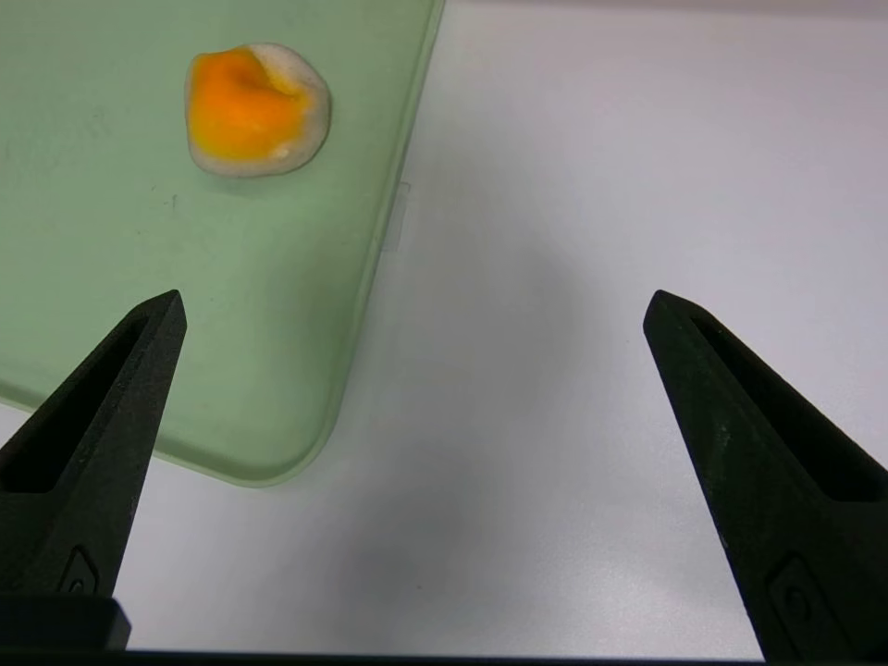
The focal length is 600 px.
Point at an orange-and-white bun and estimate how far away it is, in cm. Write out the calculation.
Pixel: (255, 91)
Opposite edges: (185, 110), (329, 110)
Size in the image = 329 - 185 = 144 px
True size ≈ 5.9 cm
Depth = focal length × true size / size in the image = 600 × 5.9 / 144 = 24.6 cm
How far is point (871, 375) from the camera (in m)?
0.201
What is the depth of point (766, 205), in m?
0.217
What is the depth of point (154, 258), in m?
0.285
